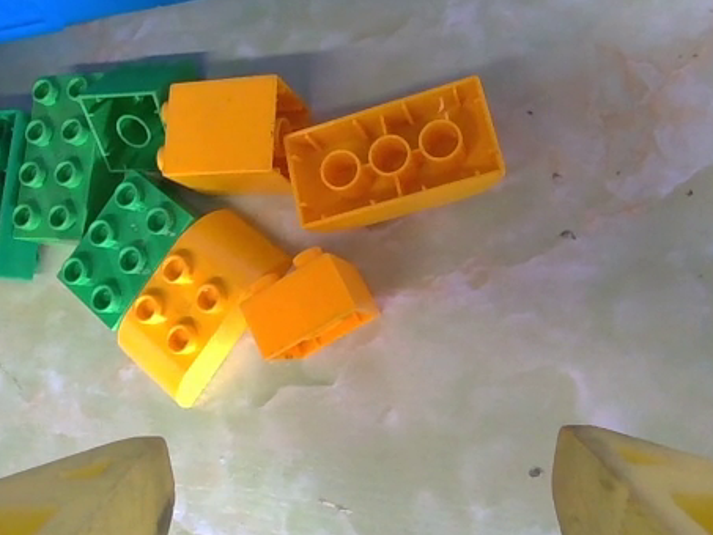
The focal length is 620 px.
Question: With y measured upward from the image's bottom edge, is the y of the yellow brick at pixel (x=192, y=299) greater than the y of the long orange brick at pixel (x=391, y=166)?
Answer: no

Question: Would a small pan to the left move the yellow brick at pixel (x=192, y=299) closer to the edge of the picture?
Answer: no

Question: In a mirrored, selfie-style preview of this shot, which way from the yellow brick at pixel (x=192, y=299) is the long orange brick at pixel (x=391, y=166): left or right?
Answer: left

